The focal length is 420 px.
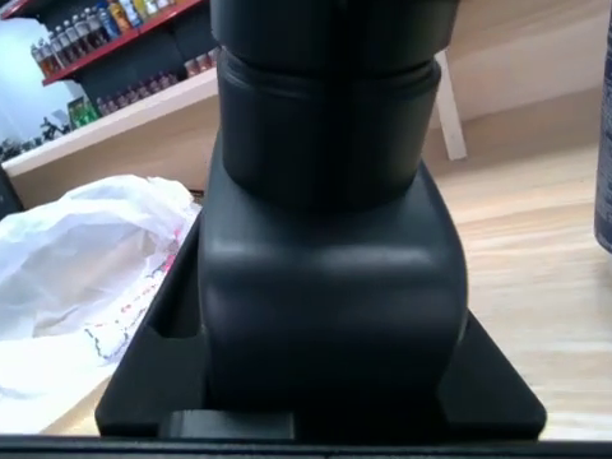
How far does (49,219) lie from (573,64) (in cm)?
61.4

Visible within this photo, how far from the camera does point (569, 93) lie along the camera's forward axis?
0.485 metres

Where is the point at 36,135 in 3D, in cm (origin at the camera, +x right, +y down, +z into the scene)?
(-294.7, -102.4, 431.7)

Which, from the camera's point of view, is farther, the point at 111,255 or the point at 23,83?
the point at 23,83

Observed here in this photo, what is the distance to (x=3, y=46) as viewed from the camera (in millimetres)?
3843

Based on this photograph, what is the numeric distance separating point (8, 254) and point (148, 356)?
0.513 meters

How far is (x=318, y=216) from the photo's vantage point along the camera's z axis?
0.062 meters

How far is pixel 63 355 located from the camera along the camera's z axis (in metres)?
0.376

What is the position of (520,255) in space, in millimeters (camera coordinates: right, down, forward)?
(155, 19, 322)

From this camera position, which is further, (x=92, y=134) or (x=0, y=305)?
(x=92, y=134)

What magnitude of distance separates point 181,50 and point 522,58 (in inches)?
77.52

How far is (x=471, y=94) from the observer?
0.516 m

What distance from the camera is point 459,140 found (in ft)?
1.517

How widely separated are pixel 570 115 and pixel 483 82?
98 mm

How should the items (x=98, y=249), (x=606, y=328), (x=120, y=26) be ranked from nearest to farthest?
(x=606, y=328) < (x=98, y=249) < (x=120, y=26)

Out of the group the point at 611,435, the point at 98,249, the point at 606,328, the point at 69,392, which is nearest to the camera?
the point at 611,435

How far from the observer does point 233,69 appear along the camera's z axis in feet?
0.184

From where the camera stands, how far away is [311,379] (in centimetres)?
6.1

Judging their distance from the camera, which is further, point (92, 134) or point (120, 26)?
point (120, 26)

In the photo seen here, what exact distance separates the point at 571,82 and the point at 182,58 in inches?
78.75

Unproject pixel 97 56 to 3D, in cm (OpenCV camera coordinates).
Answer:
(-104.3, -86.4, 200.5)

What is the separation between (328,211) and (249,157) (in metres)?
0.014

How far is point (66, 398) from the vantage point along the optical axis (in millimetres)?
344
